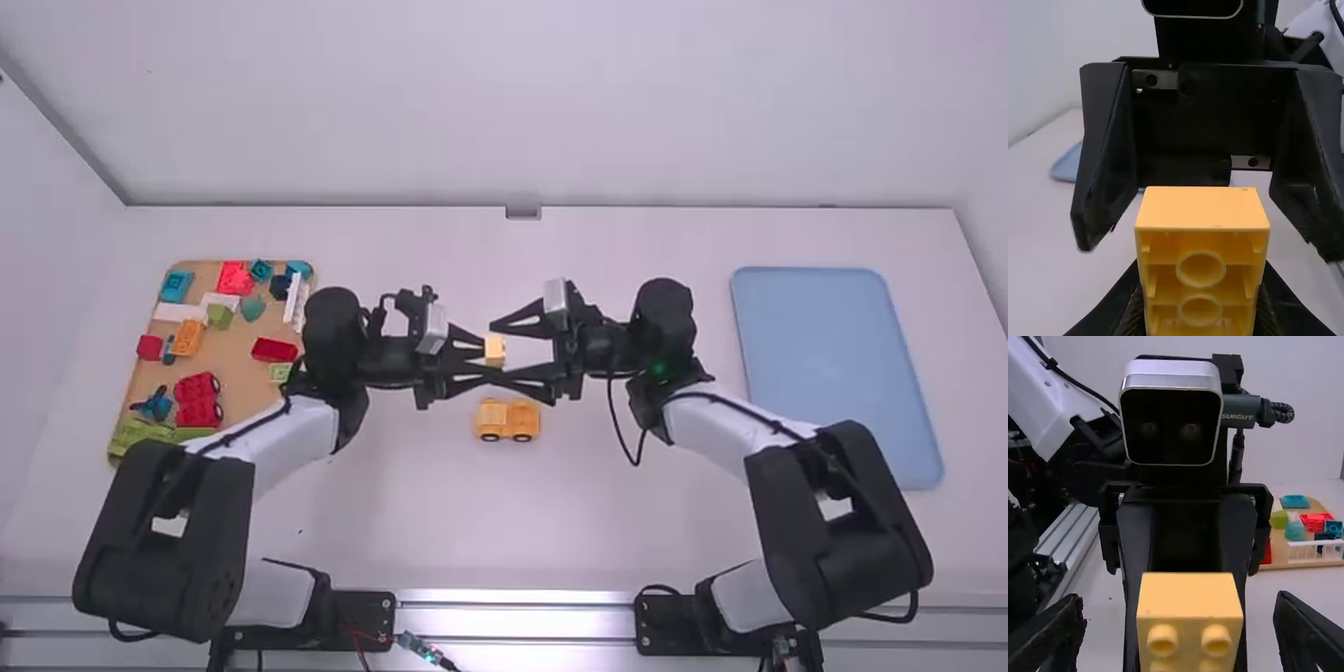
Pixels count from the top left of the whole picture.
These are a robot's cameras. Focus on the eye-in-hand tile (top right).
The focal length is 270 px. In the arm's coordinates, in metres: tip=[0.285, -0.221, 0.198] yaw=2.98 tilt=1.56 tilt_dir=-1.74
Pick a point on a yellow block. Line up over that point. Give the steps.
Yellow block: at (1201, 211)
Going straight down, the gripper lands at: (1194, 269)
Error right in the picture: about -0.001 m
Error up in the picture: about -0.012 m, after correcting for the viewing angle (in raw pixels, the point is above the landing spot)
Picture right, in the arm's axes = (cos(yaw), sin(yaw)) = (cos(2.98), sin(2.98)) = (-0.987, 0.161)
Picture up, in the arm's axes = (-sin(yaw), cos(yaw)) = (-0.161, -0.987)
Move = error right * picture right + error up * picture up = -0.001 * (-0.987, 0.161) + (-0.012) * (-0.161, -0.987) = (0.003, 0.012) m
Target = tip + move = (0.285, -0.221) + (0.003, 0.012) = (0.288, -0.209) m
Distance to move = sqrt(0.003^2 + 0.012^2) = 0.012 m
Lined up to begin with (within 0.02 m)? 0.012 < 0.02, so yes
